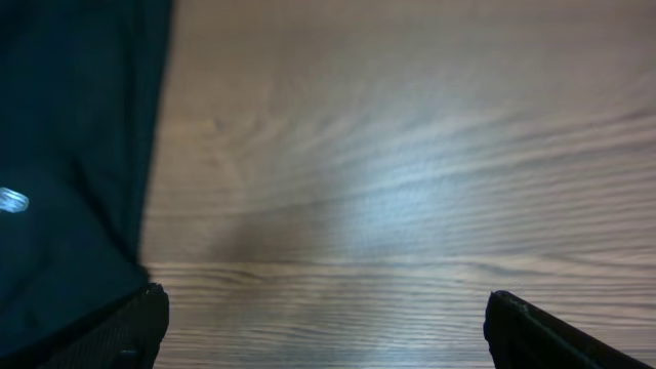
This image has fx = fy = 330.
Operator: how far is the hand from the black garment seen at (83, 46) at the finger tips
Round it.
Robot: 13 in
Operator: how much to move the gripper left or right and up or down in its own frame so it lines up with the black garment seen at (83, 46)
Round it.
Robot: left 8 in; up 2 in
